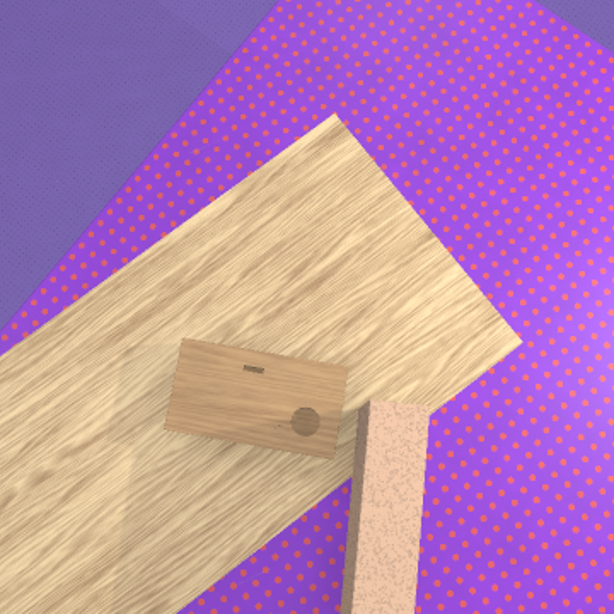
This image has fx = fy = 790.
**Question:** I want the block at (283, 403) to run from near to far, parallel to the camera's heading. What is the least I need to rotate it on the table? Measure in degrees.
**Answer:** 81 degrees

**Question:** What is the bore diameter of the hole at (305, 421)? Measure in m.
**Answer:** 0.030 m

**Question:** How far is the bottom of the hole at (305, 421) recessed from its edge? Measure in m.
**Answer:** 0.016 m

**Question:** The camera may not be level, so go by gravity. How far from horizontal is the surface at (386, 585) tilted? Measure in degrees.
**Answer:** 0 degrees

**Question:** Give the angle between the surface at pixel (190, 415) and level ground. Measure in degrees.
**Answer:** 0 degrees

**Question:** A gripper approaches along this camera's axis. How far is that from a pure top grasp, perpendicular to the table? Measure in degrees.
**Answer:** 10 degrees

